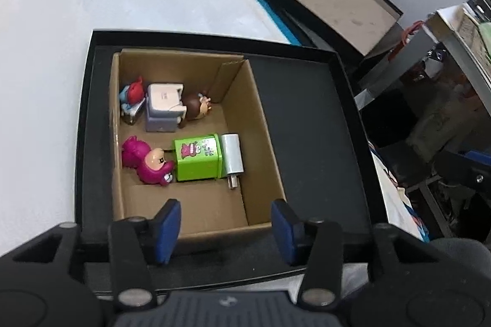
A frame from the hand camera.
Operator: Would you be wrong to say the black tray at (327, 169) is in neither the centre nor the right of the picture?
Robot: yes
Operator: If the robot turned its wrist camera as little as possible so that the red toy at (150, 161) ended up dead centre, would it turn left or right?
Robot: left
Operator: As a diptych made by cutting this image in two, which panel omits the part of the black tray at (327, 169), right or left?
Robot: left
